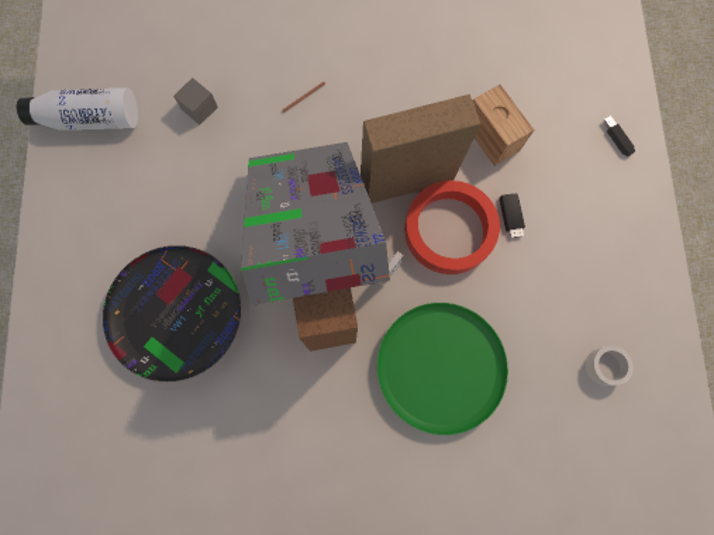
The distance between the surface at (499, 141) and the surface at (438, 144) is 113 millimetres.
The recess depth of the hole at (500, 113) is 3 millimetres.
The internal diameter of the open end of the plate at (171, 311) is 142 millimetres.
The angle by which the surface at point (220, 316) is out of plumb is 89°.
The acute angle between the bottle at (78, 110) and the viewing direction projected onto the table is 84°.
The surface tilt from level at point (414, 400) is 0°.
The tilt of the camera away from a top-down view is 14°.
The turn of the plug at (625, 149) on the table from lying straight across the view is 61°.
